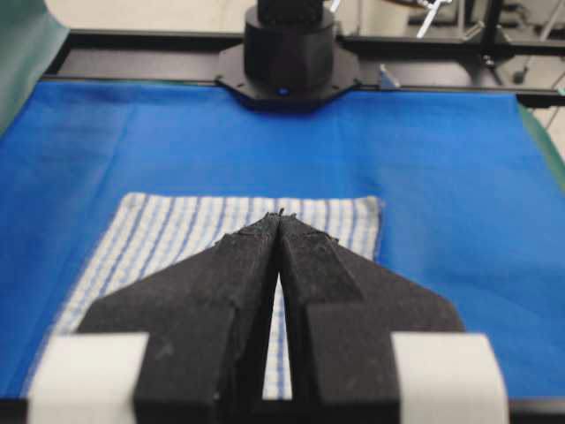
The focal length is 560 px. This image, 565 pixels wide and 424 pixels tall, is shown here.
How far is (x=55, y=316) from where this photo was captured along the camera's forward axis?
9.9cm

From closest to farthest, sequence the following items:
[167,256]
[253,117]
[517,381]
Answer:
1. [517,381]
2. [167,256]
3. [253,117]

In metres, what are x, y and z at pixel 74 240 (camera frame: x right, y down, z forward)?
(-0.199, 0.031, 0.557)

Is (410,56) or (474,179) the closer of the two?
(474,179)

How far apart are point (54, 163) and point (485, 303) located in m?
0.642

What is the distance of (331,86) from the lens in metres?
0.773

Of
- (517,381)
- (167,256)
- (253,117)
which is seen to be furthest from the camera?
(253,117)

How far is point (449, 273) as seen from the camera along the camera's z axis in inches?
4.68

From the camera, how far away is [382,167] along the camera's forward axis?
67.1 centimetres

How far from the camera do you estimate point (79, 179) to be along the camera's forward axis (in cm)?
64.1

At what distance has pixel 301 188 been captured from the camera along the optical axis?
0.639 m

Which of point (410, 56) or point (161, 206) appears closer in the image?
point (161, 206)

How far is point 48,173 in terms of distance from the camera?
650 millimetres

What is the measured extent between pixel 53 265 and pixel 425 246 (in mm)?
83

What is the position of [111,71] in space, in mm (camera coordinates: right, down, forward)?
(-248, -207, 852)

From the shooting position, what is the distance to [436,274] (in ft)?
0.416

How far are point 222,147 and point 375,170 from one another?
0.187 metres

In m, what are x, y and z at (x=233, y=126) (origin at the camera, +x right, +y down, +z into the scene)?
(-0.055, -0.107, 0.734)

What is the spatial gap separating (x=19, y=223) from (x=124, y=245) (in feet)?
1.640

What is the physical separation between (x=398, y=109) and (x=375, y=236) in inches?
10.33

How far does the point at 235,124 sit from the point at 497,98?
370mm

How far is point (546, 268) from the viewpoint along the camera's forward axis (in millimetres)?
538
